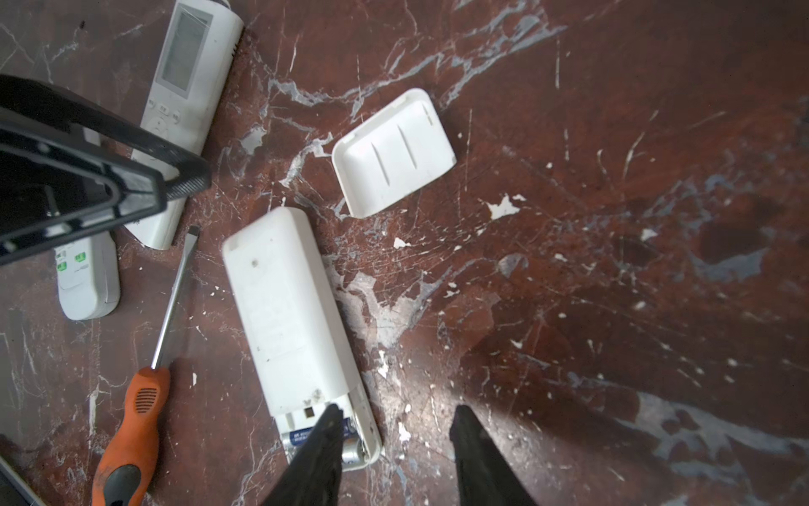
Q: If you stood in front of the camera, facing it, which way, left or right, would you turn your head to look straight at the screwdriver at pixel column 124, row 471?
A: Right
Q: Sharing only one half of the picture, left or right, which half would mostly leave out the screwdriver at pixel column 124, row 471?
A: Right
